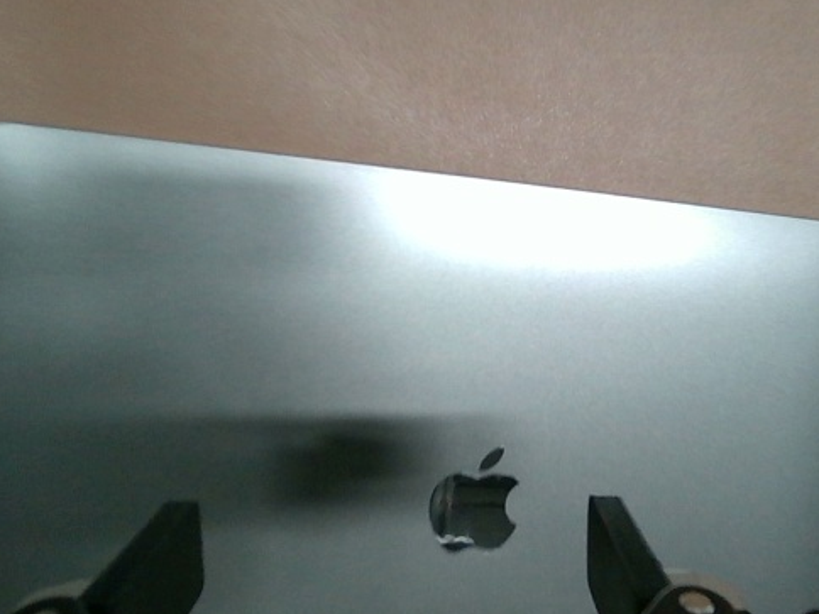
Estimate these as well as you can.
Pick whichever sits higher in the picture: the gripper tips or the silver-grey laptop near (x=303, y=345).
The silver-grey laptop near (x=303, y=345)
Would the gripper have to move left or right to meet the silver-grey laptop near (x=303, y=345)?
Left
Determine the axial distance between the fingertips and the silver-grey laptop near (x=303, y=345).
42 mm
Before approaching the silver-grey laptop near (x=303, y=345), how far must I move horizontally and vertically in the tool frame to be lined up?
Left: 32 mm; up: 33 mm
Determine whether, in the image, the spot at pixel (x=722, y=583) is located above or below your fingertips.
Below
